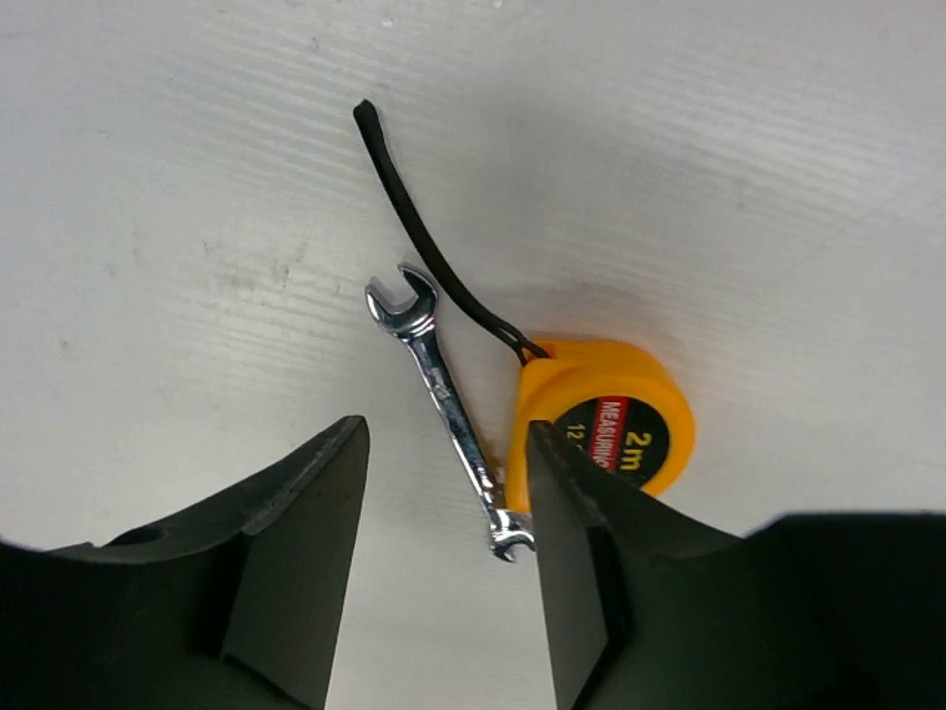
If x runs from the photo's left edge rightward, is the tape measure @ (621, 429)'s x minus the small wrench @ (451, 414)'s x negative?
no
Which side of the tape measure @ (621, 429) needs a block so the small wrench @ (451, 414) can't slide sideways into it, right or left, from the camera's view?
left
